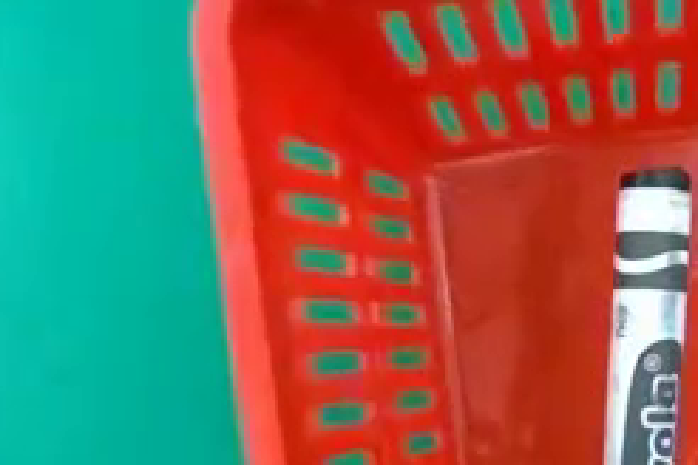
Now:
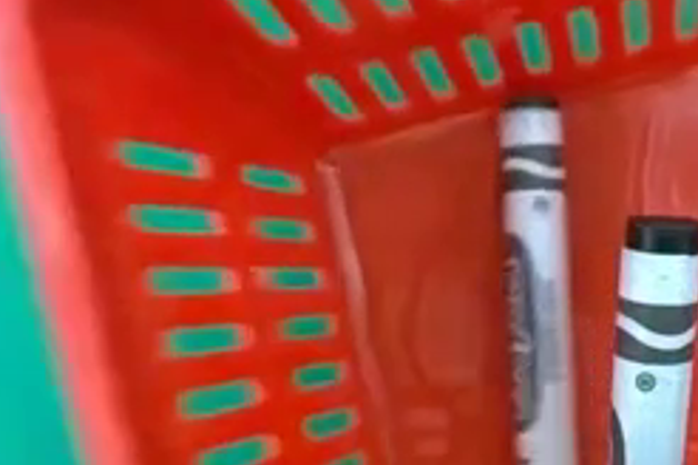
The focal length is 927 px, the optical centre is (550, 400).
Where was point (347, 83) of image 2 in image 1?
[460, 108]
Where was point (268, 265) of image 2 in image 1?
[378, 257]
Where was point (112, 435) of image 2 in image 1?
[259, 377]
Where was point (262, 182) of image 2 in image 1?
[378, 187]
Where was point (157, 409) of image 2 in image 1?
[292, 363]
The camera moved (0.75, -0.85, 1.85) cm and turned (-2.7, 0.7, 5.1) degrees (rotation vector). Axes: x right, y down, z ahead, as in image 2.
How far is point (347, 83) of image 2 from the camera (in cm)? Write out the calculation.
In image 1: (460, 108)
Lens distortion: small
With the camera's turn undone = (460, 108) rotated by (2.7, -0.7, -5.1) degrees = (419, 69)
Parallax in x = 419 - 347 = 72 px
Pixels from centre = 419 - 550 = -131 px
Depth = (focal length * move right - pixels from centre * move ahead) / parallax = (927 * 0.75 - (-131) * 1.85) / 72 = (695.25 - (-242.35)) / 72 = 937.6 / 72 = 13.0 cm
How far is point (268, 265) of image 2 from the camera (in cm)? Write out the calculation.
In image 1: (378, 257)
Lens distortion: small
With the camera's turn undone = (378, 257) rotated by (2.7, -0.7, -5.1) degrees = (351, 228)
Parallax in x = 351 - 268 = 83 px
Pixels from centre = 351 - 550 = -199 px
Depth = (focal length * move right - pixels from centre * move ahead) / parallax = (927 * 0.75 - (-199) * 1.85) / 83 = (695.25 - (-368.15)) / 83 = 1063.4 / 83 = 12.8 cm
